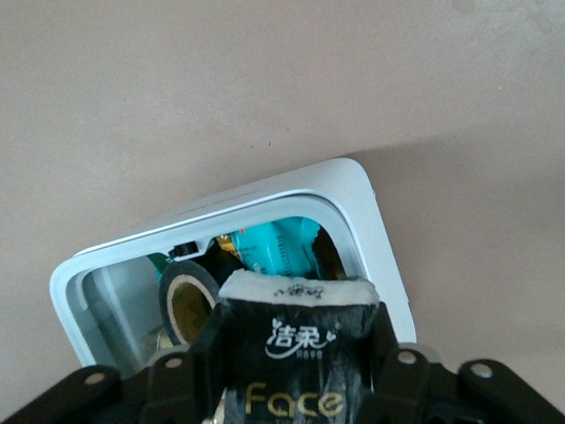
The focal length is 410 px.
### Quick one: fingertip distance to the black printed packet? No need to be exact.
about 36 mm

